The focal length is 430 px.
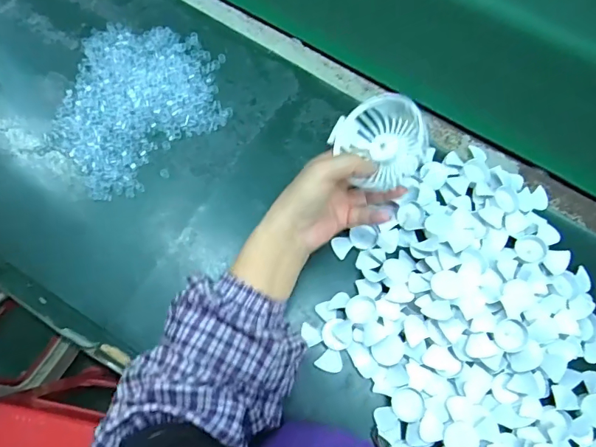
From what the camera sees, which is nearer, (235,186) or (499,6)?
(235,186)

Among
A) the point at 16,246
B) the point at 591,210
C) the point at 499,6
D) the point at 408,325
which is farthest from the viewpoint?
the point at 499,6

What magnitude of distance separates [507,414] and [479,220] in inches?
7.79

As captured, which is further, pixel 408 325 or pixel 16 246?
pixel 16 246

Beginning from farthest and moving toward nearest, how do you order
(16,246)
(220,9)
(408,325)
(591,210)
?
(220,9), (591,210), (16,246), (408,325)

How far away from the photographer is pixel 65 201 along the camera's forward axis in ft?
1.643

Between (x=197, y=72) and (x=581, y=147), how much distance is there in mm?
992

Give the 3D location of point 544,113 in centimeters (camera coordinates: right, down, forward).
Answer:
(64.8, -29.0, 113.2)

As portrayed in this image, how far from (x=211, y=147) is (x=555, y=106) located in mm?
969

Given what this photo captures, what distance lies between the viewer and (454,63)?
49.16 inches

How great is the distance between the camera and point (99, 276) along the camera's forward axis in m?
0.489

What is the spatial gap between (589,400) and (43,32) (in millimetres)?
775

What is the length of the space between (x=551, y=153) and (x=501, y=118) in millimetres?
190

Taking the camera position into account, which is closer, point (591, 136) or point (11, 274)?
point (11, 274)

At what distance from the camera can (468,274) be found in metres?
0.434

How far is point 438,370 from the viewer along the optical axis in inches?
16.86

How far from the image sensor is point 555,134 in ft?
3.747

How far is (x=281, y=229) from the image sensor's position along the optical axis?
1.280 ft

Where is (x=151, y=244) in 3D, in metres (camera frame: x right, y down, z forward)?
(-0.168, 0.024, 0.500)

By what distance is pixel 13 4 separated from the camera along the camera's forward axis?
59.4 centimetres

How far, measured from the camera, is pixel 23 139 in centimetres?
52.6

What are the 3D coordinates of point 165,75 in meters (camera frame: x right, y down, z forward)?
(-0.164, -0.183, 0.541)

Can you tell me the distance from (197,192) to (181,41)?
0.211 m
